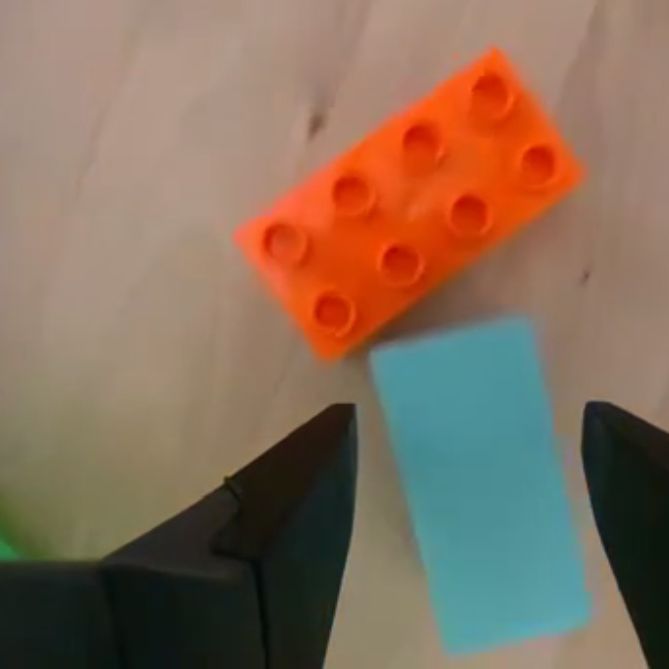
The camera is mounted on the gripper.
Query: The teal block @ (476, 478) would linger in the frame longest under a pan in which direction, right or left?
Result: right
Query: Suppose the wrist-camera picture is spun 180 degrees. Of the teal block @ (476, 478) or the orange block @ (412, 201), which ends up closer to the image's bottom?
Result: the orange block
